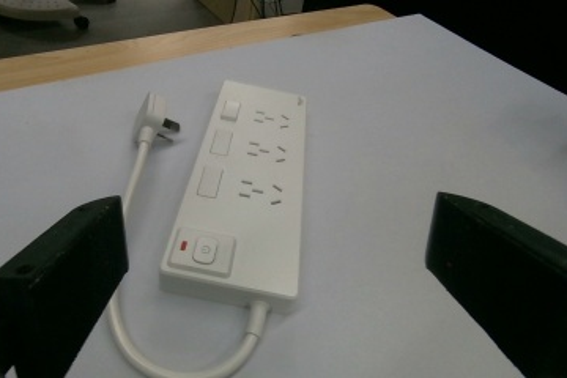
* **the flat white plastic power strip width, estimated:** 8.4cm
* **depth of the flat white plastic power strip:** 25.1cm
